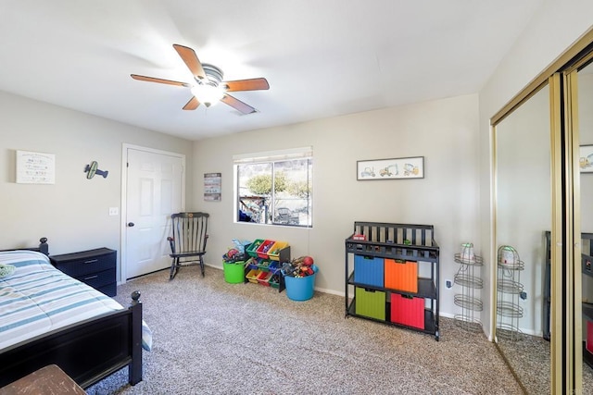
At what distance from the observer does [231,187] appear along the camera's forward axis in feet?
13.1

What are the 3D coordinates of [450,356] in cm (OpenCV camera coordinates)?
(129, 133, 186)

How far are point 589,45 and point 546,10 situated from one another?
0.45 m

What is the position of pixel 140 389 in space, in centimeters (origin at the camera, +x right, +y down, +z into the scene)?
(-108, 133, 154)

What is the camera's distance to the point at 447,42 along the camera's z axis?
5.32 feet

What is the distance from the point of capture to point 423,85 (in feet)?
7.31

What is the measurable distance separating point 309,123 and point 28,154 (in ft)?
11.1

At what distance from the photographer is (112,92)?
243cm

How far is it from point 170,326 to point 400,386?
2.15 meters

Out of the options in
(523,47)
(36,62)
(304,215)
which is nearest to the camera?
(523,47)

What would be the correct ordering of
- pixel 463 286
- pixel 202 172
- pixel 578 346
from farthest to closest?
pixel 202 172
pixel 463 286
pixel 578 346

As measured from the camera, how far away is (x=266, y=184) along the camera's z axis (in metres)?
3.75

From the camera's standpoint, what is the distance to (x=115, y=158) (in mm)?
3314

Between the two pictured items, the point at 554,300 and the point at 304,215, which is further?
the point at 304,215

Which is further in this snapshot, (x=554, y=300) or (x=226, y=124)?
(x=226, y=124)

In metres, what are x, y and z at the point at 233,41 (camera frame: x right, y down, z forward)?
(-0.45, -1.13, 1.62)

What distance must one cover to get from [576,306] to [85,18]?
129 inches

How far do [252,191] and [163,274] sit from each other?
6.72 ft

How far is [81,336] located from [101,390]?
0.55 m

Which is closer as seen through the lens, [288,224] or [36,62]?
[36,62]

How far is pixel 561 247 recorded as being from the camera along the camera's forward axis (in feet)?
3.97

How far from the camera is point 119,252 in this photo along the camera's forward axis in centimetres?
336

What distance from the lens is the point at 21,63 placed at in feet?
6.24
